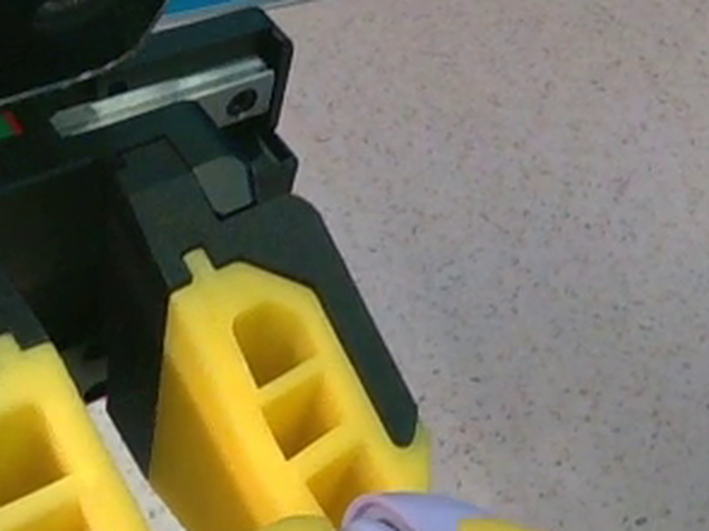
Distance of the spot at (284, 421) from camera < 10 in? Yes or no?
yes
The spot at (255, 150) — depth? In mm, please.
162 mm
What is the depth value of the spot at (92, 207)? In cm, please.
13.6 cm
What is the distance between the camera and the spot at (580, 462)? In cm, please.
41.3 cm
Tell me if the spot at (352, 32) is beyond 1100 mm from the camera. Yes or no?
no
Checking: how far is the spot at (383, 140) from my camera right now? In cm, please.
54.0 cm
